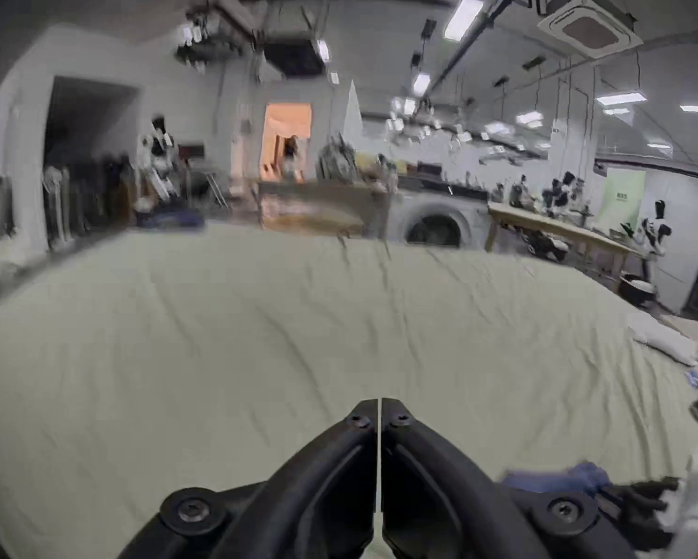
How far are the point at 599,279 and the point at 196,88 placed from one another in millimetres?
8598

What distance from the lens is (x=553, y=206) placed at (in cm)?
344.9

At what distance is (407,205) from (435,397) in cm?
129.0

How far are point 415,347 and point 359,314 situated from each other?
123 millimetres

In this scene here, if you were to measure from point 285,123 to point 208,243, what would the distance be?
6.35m

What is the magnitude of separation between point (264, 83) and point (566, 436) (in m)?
7.45

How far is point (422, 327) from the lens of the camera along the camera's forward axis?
45.2 cm

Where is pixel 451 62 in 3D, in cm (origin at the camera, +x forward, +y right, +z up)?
(418.0, 208.1, 471.8)

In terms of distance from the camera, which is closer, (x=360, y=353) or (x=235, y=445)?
(x=235, y=445)

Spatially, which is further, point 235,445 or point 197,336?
point 197,336

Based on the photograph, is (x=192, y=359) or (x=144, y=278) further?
(x=144, y=278)

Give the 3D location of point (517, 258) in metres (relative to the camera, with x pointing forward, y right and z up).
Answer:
(0.998, 0.731, 0.097)

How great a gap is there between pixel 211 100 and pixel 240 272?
6.41 meters

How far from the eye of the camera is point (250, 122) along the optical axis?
5442 millimetres

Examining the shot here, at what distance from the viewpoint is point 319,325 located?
0.43m

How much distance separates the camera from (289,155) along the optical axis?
6098 mm

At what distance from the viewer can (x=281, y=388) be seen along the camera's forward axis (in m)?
0.30

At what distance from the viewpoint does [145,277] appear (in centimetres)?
48.6

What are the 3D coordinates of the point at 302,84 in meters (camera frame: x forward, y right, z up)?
(5.175, -1.211, 4.618)

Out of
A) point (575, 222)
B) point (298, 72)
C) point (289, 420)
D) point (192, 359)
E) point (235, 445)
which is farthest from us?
point (298, 72)

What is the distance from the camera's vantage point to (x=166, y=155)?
2.85 metres

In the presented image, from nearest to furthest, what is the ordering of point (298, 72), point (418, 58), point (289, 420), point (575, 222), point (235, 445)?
point (235, 445)
point (289, 420)
point (575, 222)
point (298, 72)
point (418, 58)

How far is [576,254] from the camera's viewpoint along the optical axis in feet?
11.79
